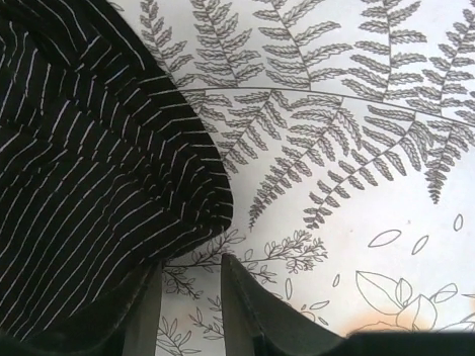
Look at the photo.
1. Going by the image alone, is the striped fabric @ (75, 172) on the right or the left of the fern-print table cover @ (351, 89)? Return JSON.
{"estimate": "left"}
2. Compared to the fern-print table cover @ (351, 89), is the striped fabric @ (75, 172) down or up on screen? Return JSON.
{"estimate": "down"}
